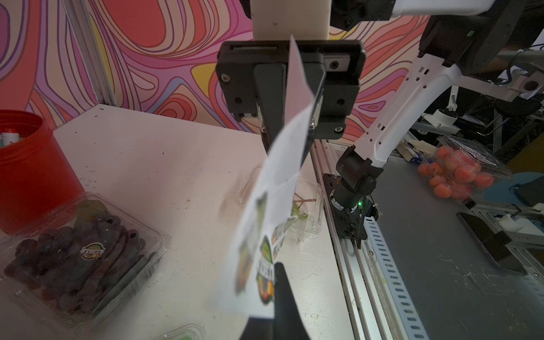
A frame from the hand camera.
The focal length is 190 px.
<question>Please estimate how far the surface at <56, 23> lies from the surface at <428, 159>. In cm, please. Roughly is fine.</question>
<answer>118 centimetres</answer>
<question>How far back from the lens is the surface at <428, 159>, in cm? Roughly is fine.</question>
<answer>69 centimetres</answer>
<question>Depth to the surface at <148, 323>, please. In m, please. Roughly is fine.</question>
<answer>0.26 metres</answer>
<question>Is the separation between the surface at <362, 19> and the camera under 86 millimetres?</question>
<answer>nope</answer>
